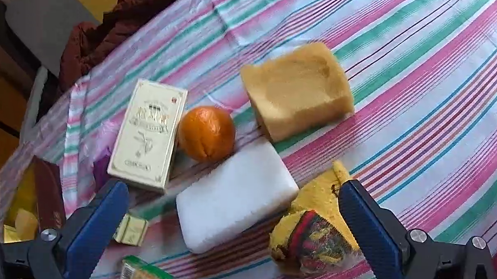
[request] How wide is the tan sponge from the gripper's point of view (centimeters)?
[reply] About 7.0 centimeters, judging by the image.
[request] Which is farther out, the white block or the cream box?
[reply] the cream box
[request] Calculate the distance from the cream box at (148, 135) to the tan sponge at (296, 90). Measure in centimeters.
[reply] 12.8 centimeters or so.
